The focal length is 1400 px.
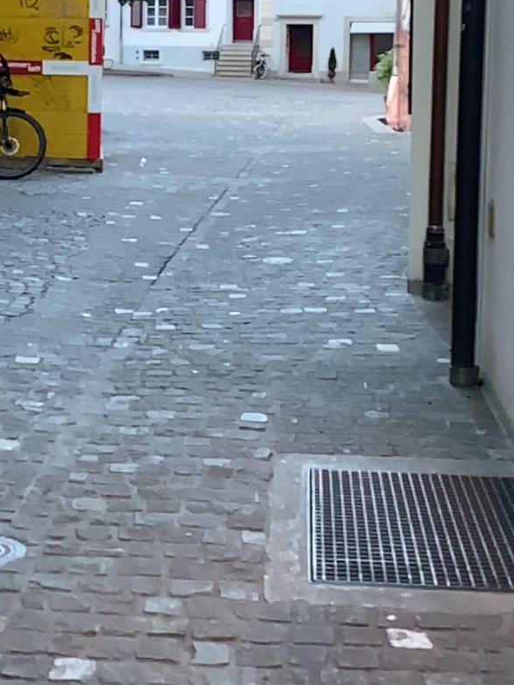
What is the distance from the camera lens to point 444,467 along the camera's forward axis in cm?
445

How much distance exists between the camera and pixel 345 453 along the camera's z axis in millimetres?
4536

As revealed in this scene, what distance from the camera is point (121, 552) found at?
365cm

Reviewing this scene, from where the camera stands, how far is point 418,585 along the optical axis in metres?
3.49

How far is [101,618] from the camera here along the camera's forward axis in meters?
3.25
